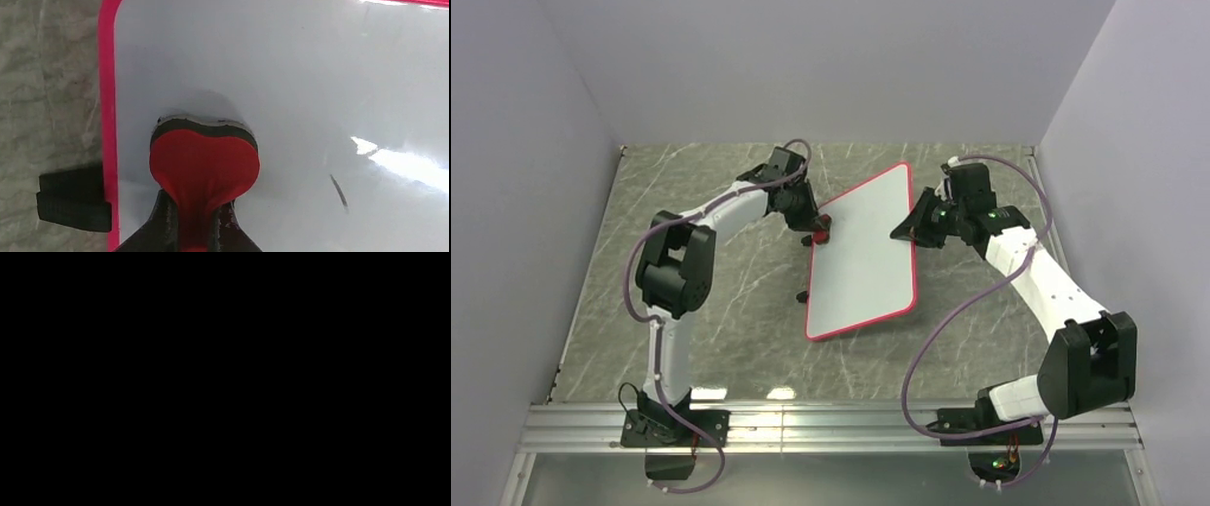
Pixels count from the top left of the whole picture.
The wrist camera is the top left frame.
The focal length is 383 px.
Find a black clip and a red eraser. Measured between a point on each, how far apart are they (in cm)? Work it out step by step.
Black clip: at (68, 203), depth ≈ 15.4 cm
Red eraser: at (202, 163), depth ≈ 12.5 cm
Offset in the image plane ≈ 5.8 cm
Depth offset = 15.4 - 12.5 = 2.9 cm
Distance = sqrt(offset in the image plane^2 + depth offset^2) = sqrt(5.8^2 + 2.9^2) = 6.5 cm
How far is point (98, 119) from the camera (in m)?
0.17
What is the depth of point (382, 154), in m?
0.14
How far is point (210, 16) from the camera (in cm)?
13.1
